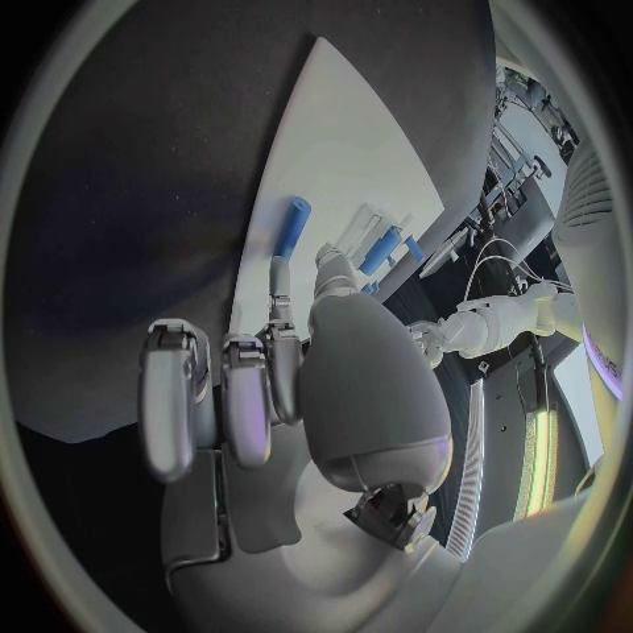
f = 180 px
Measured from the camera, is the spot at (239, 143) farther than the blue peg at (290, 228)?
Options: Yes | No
No
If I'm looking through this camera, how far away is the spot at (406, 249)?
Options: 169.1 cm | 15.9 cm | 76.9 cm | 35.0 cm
35.0 cm
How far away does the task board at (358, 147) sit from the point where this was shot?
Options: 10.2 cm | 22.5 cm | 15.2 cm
10.2 cm
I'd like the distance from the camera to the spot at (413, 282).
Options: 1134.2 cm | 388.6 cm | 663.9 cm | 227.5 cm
227.5 cm
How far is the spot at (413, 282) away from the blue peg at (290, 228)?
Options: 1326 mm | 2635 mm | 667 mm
2635 mm
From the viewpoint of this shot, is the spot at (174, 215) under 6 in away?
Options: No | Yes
Yes
